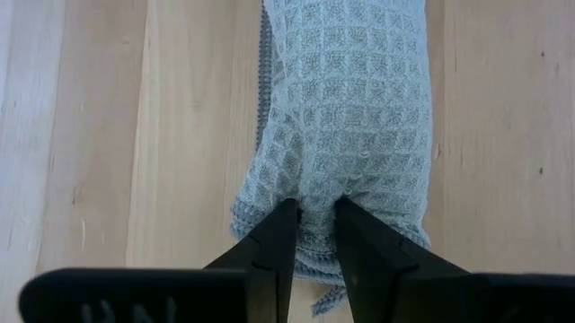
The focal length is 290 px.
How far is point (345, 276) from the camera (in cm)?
8.9
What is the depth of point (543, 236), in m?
0.108
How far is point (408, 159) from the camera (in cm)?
9.6
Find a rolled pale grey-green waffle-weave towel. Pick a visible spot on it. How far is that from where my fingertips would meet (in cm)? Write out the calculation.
Where the fingertips would meet: pixel (316, 215), depth ~ 11.0 cm
Rolled pale grey-green waffle-weave towel: pixel (346, 117), depth ~ 9.2 cm
Ahead = object depth - fingertip depth = 9.2 - 11.0 = -1.8 cm
Right of the fingertips ~ 0.8 cm
Down from the fingertips ~ -3.4 cm
Total distance = sqrt(ahead**2 + right**2 + down**2) = sqrt((-1.8)**2 + 0.8**2 + (-3.4)**2) = 3.9 cm
